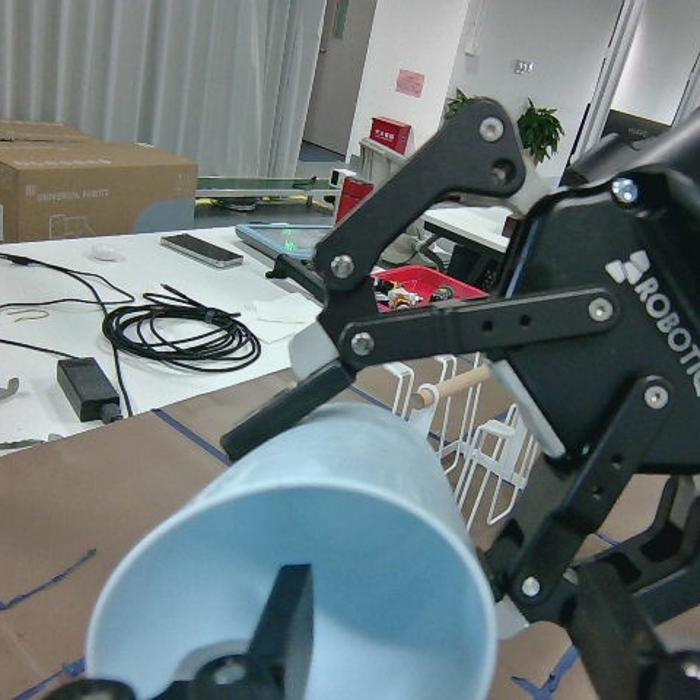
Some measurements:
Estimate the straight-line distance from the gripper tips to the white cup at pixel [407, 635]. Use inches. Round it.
Measured at the fingertips, my distance to the white cup at pixel [407, 635] is 1 in.
